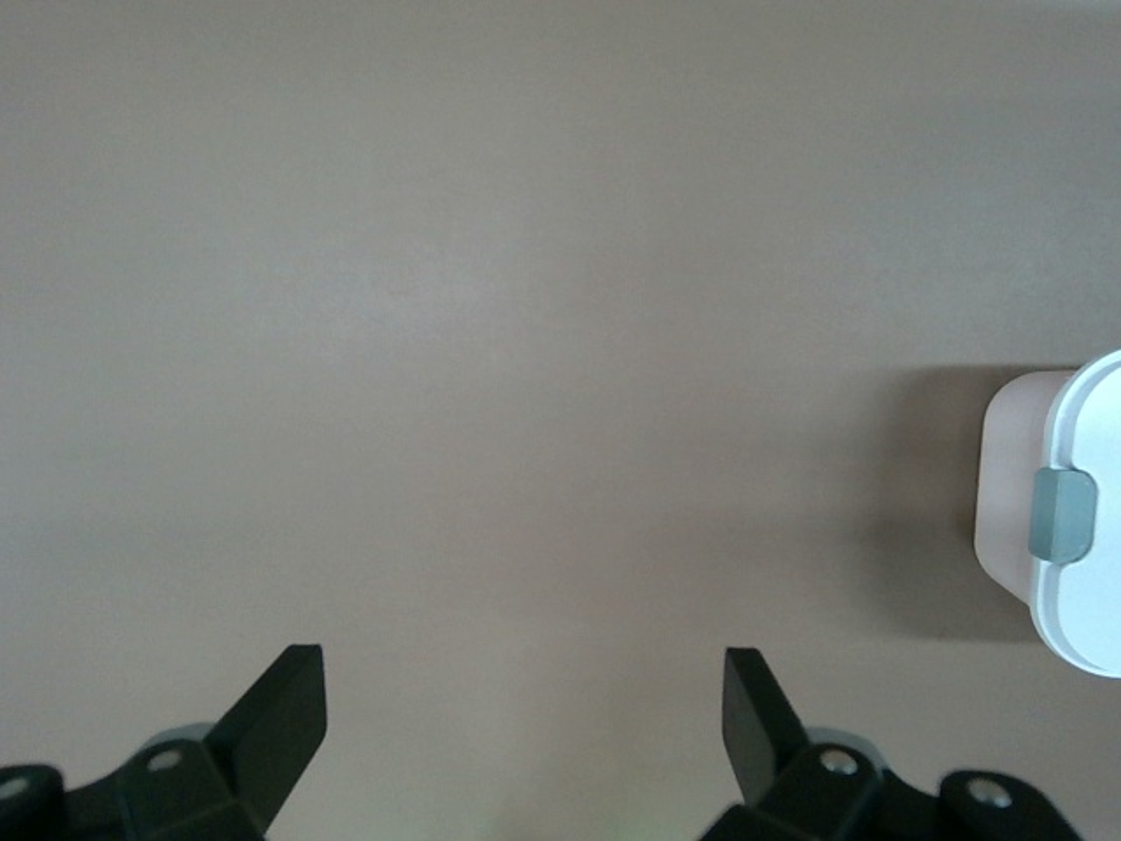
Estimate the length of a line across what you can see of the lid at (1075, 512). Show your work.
Real size: about 20.6 cm
Edge pixels: (1075, 374), (1075, 664)
Size in the image = 664 - 374 = 290 px
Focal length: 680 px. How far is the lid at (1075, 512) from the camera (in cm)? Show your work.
Depth = focal length * real size / size in the image = 680 * 20.6 / 290 = 48.3 cm
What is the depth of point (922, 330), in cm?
60.6
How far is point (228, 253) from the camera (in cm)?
63.4
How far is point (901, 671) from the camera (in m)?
0.64
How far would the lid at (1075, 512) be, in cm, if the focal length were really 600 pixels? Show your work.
Depth = focal length * real size / size in the image = 600 * 20.6 / 290 = 42.6 cm
